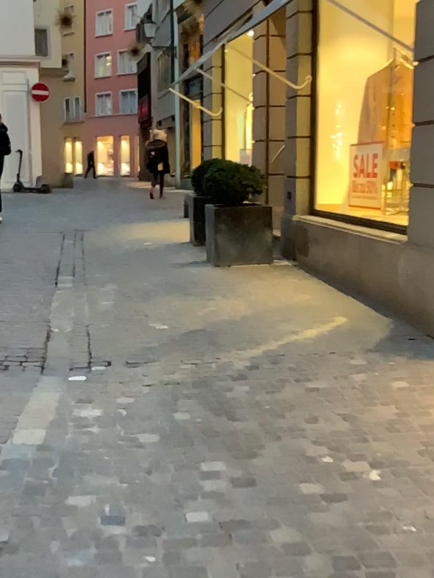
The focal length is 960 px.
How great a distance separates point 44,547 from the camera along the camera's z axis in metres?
2.92

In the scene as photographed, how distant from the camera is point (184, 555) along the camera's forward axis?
9.39ft

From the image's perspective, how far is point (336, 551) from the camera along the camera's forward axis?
289 centimetres

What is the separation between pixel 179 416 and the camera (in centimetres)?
429

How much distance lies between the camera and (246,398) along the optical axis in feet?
15.0

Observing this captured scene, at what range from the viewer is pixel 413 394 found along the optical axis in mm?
4613

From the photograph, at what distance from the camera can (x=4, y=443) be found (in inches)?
153

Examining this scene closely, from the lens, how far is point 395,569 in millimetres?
2768
